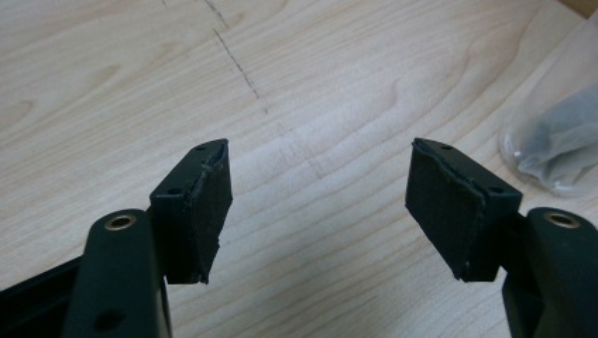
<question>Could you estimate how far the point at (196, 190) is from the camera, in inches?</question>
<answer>About 2.9 in</answer>
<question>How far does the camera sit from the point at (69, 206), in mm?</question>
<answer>About 144 mm</answer>
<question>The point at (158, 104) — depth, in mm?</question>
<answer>About 167 mm</answer>
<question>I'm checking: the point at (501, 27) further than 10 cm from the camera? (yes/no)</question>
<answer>Yes</answer>
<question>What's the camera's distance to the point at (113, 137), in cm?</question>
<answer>About 15.9 cm</answer>
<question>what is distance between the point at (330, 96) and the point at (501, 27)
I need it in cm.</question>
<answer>About 11.6 cm</answer>
